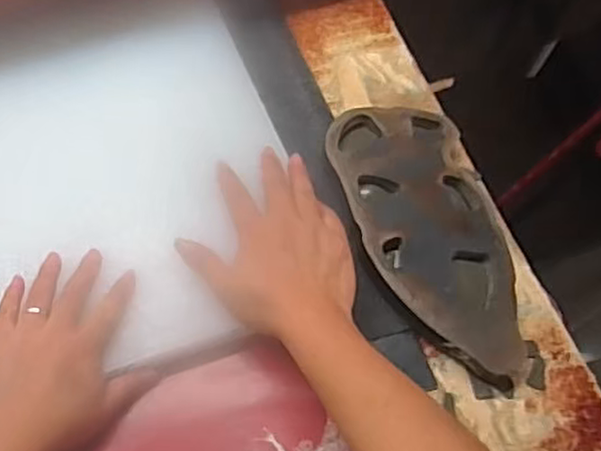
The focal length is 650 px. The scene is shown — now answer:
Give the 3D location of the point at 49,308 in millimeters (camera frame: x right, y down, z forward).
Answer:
(-189, 62, 459)

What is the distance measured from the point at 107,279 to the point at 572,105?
4.907 ft

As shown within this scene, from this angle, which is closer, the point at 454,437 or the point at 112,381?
the point at 454,437

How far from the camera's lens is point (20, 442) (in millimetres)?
384

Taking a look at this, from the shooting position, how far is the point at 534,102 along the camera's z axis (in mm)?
1674

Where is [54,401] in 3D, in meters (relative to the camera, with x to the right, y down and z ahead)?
(-0.168, 0.121, 0.413)

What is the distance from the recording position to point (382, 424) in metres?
0.38

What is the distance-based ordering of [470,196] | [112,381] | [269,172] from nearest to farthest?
1. [112,381]
2. [269,172]
3. [470,196]

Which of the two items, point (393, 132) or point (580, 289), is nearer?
point (393, 132)

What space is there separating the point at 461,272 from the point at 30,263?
1.130 ft

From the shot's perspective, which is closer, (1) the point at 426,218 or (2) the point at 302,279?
(2) the point at 302,279

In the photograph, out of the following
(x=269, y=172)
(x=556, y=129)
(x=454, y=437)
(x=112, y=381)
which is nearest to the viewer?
(x=454, y=437)

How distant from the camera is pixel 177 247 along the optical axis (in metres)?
0.50

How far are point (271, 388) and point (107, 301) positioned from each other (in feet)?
0.46

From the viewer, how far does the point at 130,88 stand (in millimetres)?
563

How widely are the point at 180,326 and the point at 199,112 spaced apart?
190 millimetres

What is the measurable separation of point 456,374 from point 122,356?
25.9cm

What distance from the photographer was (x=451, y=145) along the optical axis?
1.969 feet

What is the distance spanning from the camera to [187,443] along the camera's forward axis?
0.45 meters

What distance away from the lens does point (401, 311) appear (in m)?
0.53

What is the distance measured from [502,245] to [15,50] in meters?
0.45

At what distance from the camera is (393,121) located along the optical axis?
1.972ft

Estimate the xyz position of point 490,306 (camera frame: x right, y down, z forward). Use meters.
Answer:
(0.143, 0.065, 0.537)
